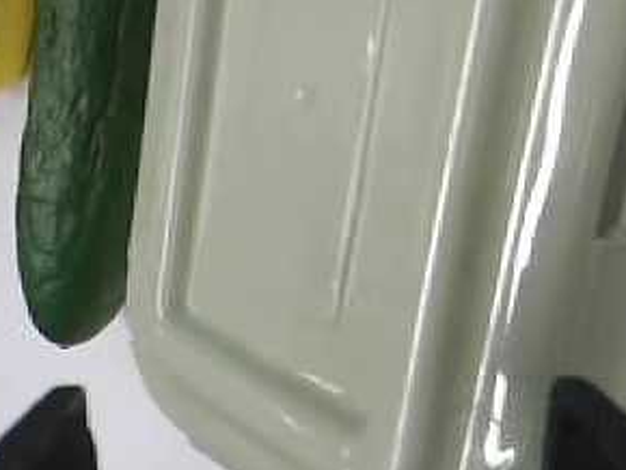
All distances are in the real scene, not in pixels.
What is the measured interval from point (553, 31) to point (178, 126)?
0.263 feet

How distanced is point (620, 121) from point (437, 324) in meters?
0.038

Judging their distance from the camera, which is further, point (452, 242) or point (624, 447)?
point (452, 242)

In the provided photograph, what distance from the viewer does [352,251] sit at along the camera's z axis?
163 mm

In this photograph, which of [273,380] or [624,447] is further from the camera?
[273,380]

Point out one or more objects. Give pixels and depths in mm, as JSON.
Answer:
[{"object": "box", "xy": [424, 121], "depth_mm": 151}]

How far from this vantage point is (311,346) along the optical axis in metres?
0.172

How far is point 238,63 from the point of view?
18.5 cm

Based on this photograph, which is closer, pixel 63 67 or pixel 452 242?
pixel 452 242

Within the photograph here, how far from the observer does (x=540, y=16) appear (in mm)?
140

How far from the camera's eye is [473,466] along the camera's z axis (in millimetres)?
152

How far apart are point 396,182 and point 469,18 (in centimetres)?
2.6

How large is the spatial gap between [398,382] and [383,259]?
0.060 ft

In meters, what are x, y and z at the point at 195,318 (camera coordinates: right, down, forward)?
(-0.022, 0.015, 0.197)

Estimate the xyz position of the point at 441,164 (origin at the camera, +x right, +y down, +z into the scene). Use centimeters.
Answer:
(1.8, -1.0, 14.9)

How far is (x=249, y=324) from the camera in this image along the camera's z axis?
0.605 ft

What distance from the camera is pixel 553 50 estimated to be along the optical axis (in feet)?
0.455

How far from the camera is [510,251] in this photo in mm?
145
